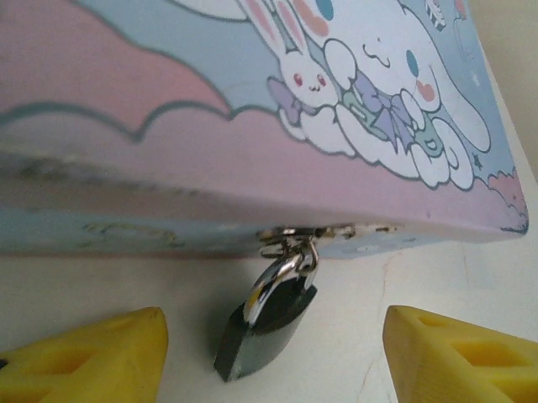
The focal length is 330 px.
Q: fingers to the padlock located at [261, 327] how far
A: around 0.5 centimeters
